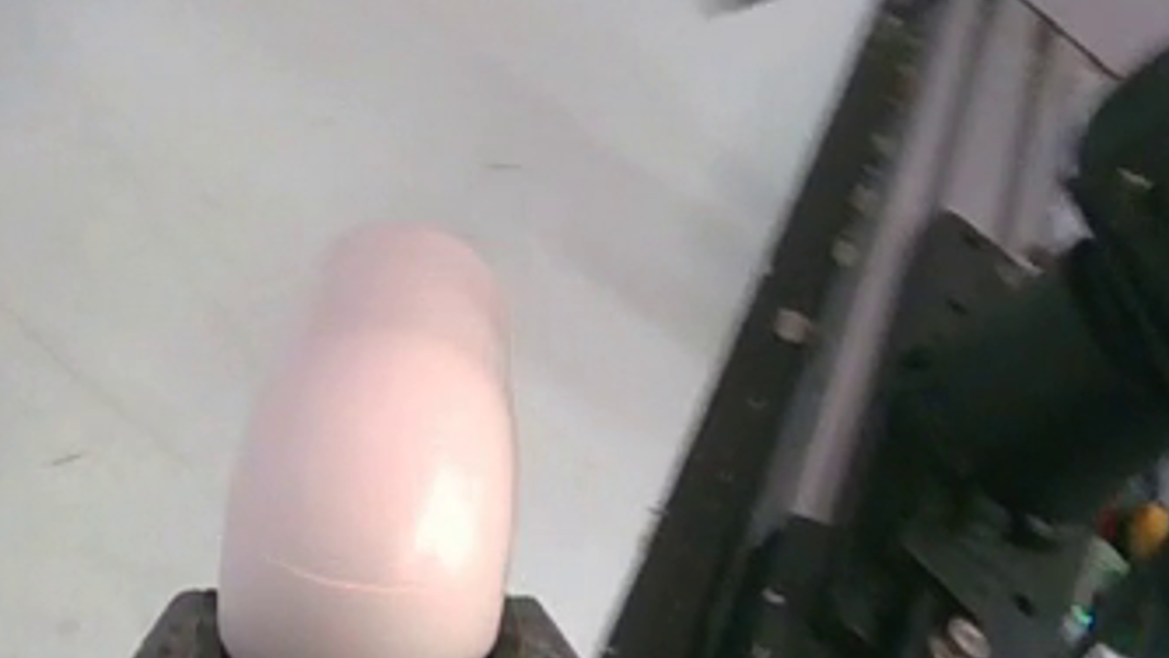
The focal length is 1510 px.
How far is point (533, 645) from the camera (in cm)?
12.8
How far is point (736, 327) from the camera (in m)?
0.426
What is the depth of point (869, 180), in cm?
51.5
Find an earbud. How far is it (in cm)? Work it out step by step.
Position in the image: (372, 470)
Edge pixels: (236, 478), (511, 507)
Apparent span = √((511 - 236)² + (507 - 478)²) = 277 px
Actual span ≈ 2.4 cm
Distance = focal length × actual span / apparent span = 1510 × 2.4 / 277 = 13.1 cm
